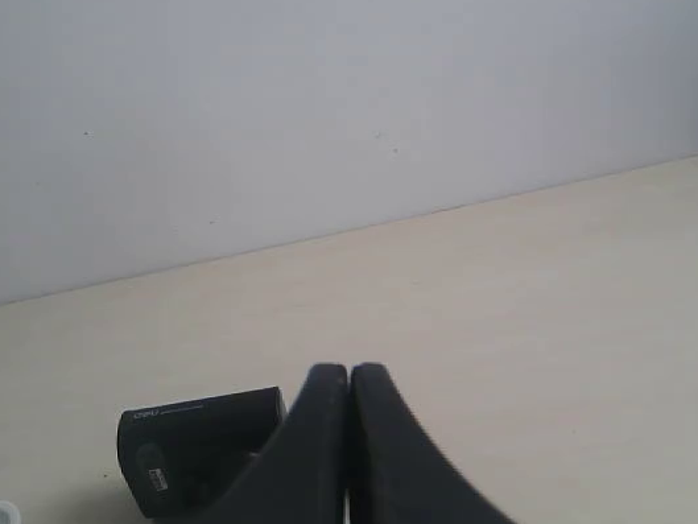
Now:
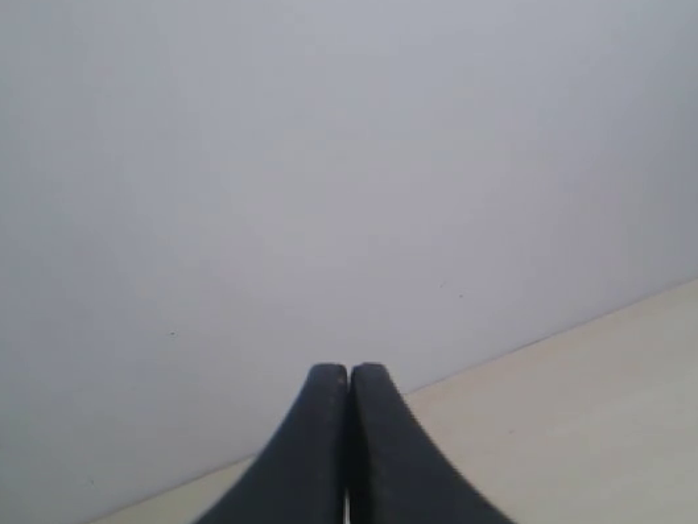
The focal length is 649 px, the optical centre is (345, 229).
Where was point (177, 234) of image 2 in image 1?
[99, 20]
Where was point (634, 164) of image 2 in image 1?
[592, 44]
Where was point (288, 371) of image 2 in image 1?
[203, 193]
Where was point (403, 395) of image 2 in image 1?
[315, 236]
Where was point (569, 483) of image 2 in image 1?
[460, 334]
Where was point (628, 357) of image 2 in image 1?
[538, 232]
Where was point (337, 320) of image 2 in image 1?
[262, 149]
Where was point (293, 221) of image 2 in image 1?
[232, 32]
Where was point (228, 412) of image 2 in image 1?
[134, 223]
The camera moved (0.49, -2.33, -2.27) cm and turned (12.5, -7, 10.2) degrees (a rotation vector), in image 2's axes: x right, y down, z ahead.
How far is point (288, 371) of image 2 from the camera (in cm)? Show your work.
In image 1: (203, 193)
Lens distortion: small
Corrected for the turn = (203, 193) rotated by (-12.5, 7, -10.2) degrees = (291, 353)
Disparity in y = 353 − 371 = -18 px
Pixels from centre = 353 − 229 = 124 px
Depth = (focal length × move down − pixels from centre × move ahead) ÷ disparity = (649 × (-2.33) − 124 × (-2.27)) ÷ (-18) = (-1512.17 − (-281.48)) ÷ (-18) = -1230.69 ÷ (-18) = 68.4 cm
